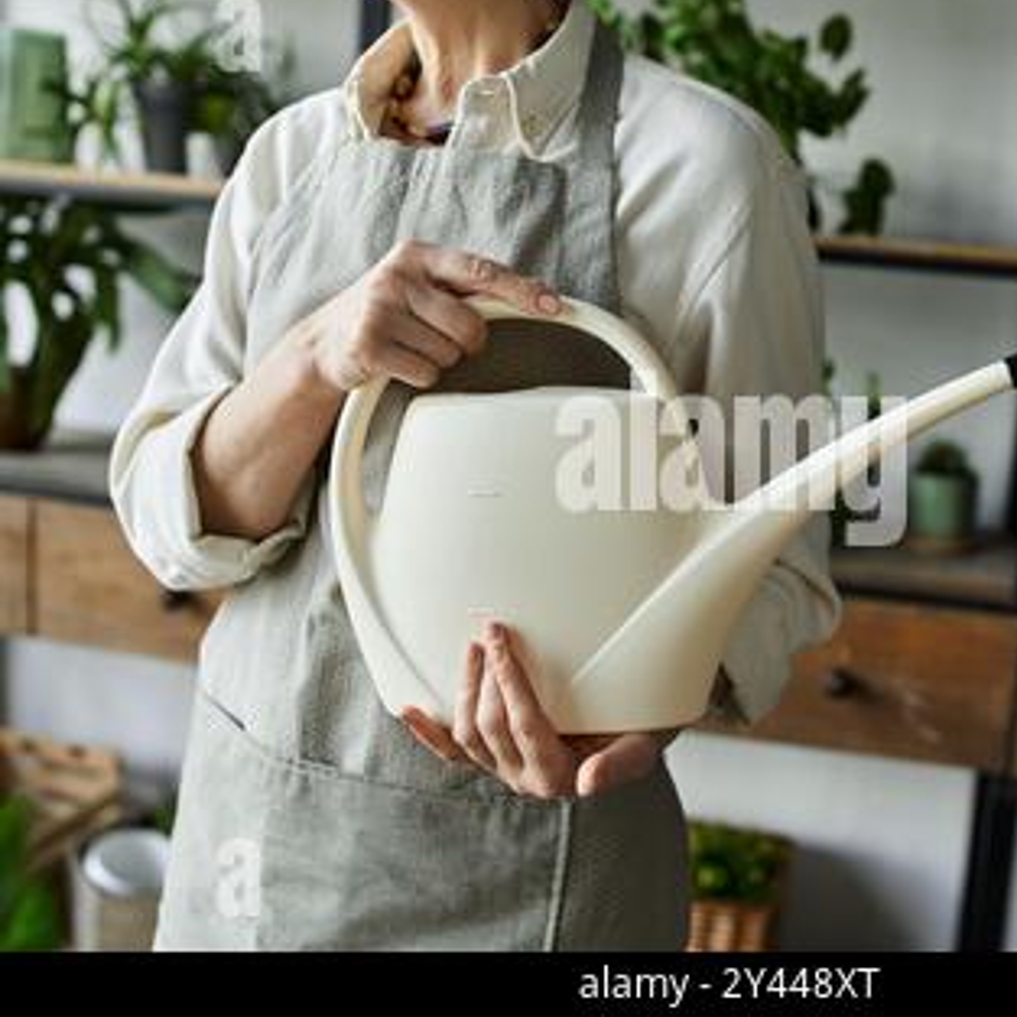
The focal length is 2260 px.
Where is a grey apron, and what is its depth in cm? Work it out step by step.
Pixel: (294, 654)
Opposite edges: (378, 947), (456, 147)
Size in the image = sqrt((456 - 378)^2 + (947 - 147)^2) = 804 px
Physical size ≈ 59.2 cm
Depth = focal length * physical size / size in the image = 2260 * 59.2 / 804 = 166.4 cm
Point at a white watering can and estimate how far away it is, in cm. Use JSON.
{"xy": [602, 566], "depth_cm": 142.1}
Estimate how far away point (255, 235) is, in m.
1.561
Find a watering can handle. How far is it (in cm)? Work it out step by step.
Pixel: (355, 450)
Opposite edges: (342, 589), (599, 310)
Size in the image = sqrt((599 - 342)^2 + (589 - 310)^2) = 379 px
Physical size ≈ 24.0 cm
Depth = focal length * physical size / size in the image = 2260 * 24.0 / 379 = 143.1 cm
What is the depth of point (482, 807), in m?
1.661
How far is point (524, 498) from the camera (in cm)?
140.7
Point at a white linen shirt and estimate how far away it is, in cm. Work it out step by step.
Pixel: (670, 287)
Opposite edges: (157, 359), (813, 255)
Size in the image = sqrt((813 - 157)^2 + (359 - 255)^2) = 664 px
Physical size ≈ 45.2 cm
Depth = focal length * physical size / size in the image = 2260 * 45.2 / 664 = 153.8 cm
